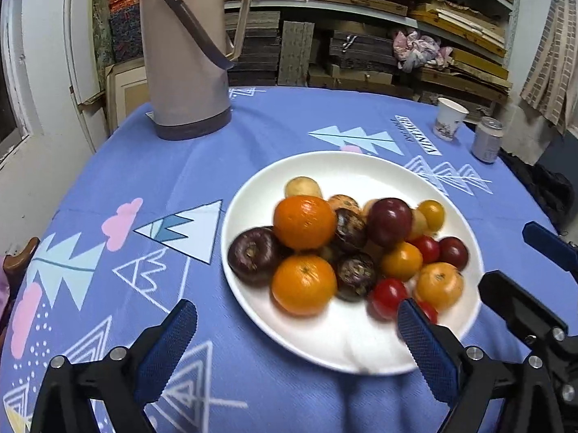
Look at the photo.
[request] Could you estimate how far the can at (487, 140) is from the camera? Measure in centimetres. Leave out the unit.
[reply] 38.4
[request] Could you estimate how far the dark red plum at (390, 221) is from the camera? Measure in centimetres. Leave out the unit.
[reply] 18.0
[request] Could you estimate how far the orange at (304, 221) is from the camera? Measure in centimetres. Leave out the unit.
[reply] 16.8
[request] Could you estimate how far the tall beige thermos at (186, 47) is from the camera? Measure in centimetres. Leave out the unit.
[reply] 27.7
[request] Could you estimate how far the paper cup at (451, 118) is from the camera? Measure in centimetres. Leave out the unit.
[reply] 42.2
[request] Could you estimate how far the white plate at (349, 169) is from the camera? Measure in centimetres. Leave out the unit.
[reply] 30.3
